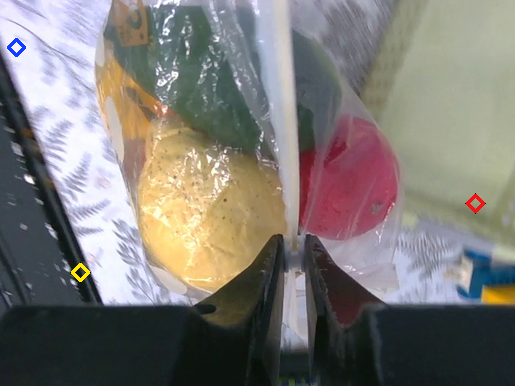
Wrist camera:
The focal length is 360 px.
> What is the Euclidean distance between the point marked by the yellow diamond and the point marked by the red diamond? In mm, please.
403 millimetres.
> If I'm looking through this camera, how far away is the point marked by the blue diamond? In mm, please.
295 millimetres.
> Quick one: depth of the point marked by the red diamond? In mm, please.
356 millimetres.
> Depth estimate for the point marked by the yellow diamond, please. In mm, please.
346 millimetres.
